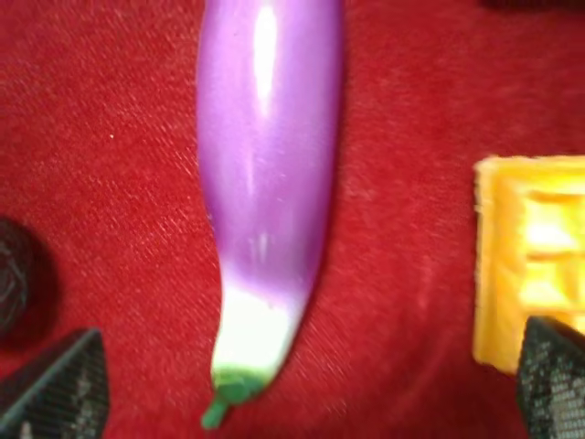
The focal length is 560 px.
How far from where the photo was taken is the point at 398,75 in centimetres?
21.9

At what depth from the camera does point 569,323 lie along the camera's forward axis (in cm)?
20.9

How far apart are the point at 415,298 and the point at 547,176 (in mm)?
75

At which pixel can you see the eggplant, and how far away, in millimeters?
[264,165], 186 millimeters

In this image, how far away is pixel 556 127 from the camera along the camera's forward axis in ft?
0.733

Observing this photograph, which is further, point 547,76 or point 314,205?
point 547,76

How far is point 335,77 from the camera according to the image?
7.57 inches

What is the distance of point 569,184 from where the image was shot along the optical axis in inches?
7.81

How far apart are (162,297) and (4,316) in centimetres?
6.2

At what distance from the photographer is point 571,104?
0.221 m

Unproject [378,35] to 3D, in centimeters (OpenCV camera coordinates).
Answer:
(3.2, -7.1, 21.6)

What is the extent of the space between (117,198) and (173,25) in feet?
0.244

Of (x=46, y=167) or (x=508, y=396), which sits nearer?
(x=46, y=167)

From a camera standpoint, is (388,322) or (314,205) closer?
(314,205)

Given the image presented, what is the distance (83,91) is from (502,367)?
0.198 m

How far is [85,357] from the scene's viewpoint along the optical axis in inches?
4.02

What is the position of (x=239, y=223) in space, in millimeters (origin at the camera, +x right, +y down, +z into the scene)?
(-19, 1, 194)

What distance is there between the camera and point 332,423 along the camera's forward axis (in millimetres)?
259
